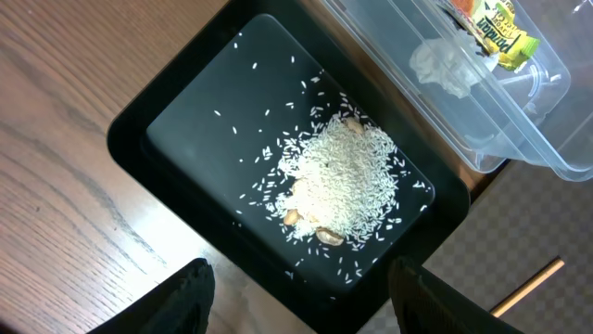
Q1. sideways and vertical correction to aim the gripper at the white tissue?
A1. right: 11.6 cm and up: 3.7 cm

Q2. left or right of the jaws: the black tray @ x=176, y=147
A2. left

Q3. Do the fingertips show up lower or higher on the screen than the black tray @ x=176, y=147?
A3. lower

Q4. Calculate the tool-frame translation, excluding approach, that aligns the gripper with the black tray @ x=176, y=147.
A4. left: 11.0 cm and down: 3.0 cm

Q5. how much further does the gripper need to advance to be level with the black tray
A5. 18.0 cm

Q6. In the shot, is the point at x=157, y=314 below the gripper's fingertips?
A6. yes

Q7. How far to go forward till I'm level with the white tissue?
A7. 17.8 cm

